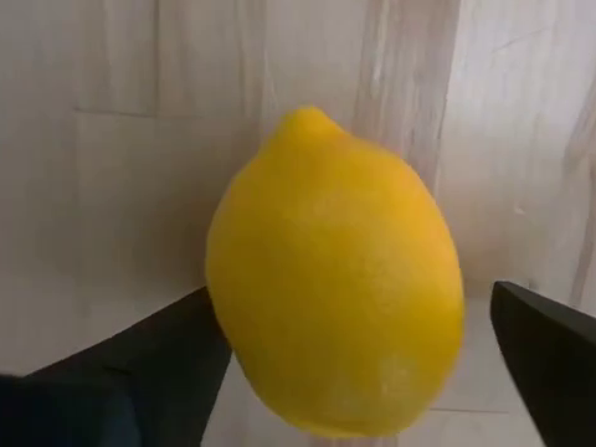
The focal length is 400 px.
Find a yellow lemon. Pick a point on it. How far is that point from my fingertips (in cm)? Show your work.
Where the fingertips would meet: at (372, 294), depth: about 10.9 cm
Yellow lemon: at (334, 279), depth: about 6.5 cm
Ahead = object depth - fingertip depth = 6.5 - 10.9 = -4.4 cm
Right of the fingertips: about -1.0 cm
Down from the fingertips: about -1.0 cm
Distance = sqrt(ahead^2 + right^2 + down^2) = sqrt((-4.4)^2 + (-1.0)^2 + (-1.0)^2) = 4.6 cm
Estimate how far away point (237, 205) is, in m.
0.071
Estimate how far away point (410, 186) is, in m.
0.072
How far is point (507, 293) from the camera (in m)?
0.098
